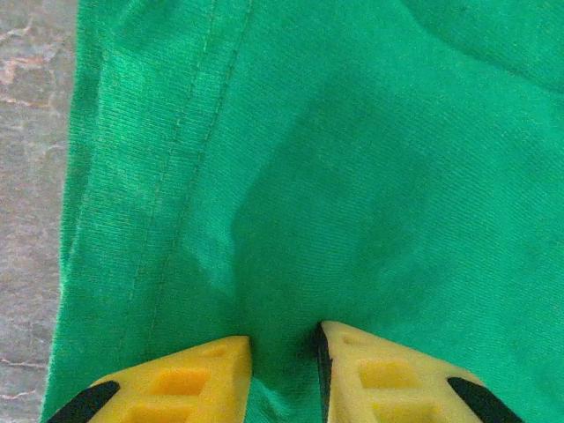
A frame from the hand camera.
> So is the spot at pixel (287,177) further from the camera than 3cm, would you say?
yep
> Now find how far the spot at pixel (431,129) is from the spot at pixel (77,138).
7.9cm
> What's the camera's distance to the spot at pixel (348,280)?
9.0cm
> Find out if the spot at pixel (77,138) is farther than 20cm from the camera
nope
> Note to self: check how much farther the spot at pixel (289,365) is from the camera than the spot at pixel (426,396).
3.6cm
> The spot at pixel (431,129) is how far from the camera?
8.1cm
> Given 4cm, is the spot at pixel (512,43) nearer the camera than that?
nope
